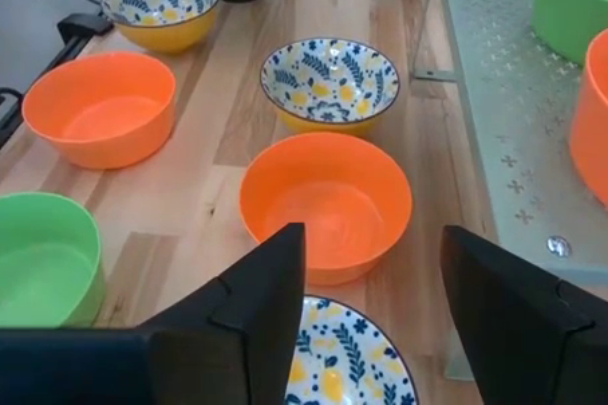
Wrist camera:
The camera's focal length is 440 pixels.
Must the end effector translate rightward to align with the green mini bowl at pixel (2,266)? Reply YES or NO.
Answer:
NO.
Determine the vertical component, in the gripper camera image, of the green mini bowl at pixel (2,266)'s offset from the gripper's pointing line. Round it. Reply in plain English.
Answer:
In the gripper's frame, the green mini bowl at pixel (2,266) sits relative to its pointing line, up or down, at 11 centimetres down.
Please tell me the depth of the green mini bowl at pixel (2,266) as seen from the camera. Round it. Reply in plain English.
Answer:
The estimated depth of the green mini bowl at pixel (2,266) from the camera is 30 centimetres.
